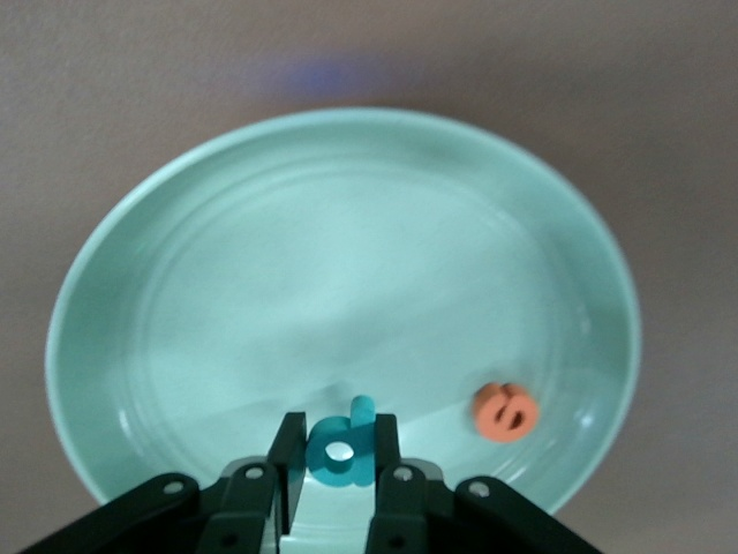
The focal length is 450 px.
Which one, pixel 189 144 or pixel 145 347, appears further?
pixel 145 347

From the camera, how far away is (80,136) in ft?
0.441

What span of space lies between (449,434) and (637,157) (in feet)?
0.421

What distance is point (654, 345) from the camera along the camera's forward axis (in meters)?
0.184

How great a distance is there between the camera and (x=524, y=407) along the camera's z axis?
17.9 cm

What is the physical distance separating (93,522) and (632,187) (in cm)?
18.3

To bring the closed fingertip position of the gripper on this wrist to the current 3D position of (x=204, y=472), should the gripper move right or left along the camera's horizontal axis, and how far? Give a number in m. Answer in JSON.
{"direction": "left", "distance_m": 0.059}

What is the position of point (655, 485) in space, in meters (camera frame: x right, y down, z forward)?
(0.141, 0.103, 0.219)

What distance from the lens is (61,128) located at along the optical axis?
13.3cm

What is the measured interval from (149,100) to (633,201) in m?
0.163

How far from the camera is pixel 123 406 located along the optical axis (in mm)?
165

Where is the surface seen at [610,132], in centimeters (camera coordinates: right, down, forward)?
(7.9, -4.8, 14.6)

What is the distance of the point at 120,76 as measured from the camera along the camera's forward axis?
129 millimetres

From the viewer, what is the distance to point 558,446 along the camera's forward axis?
0.181m

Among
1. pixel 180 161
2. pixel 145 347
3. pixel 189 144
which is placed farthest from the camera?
pixel 145 347

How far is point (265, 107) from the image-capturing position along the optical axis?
13.5cm

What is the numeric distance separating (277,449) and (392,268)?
0.070 metres

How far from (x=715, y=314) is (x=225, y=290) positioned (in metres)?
0.193

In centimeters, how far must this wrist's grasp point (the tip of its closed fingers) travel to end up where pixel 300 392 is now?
2.6

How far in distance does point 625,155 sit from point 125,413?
0.202 metres

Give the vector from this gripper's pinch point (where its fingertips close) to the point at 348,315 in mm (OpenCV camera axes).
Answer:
(2, -46, 0)

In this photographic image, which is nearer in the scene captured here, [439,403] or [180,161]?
[180,161]

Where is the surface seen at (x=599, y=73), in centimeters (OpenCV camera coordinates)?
(7.1, -6.4, 13.8)

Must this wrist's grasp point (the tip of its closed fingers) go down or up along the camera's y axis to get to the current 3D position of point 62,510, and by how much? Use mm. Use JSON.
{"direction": "down", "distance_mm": 44}

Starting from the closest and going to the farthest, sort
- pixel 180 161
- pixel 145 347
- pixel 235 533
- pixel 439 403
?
pixel 235 533
pixel 180 161
pixel 145 347
pixel 439 403

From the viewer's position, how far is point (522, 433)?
18.2cm
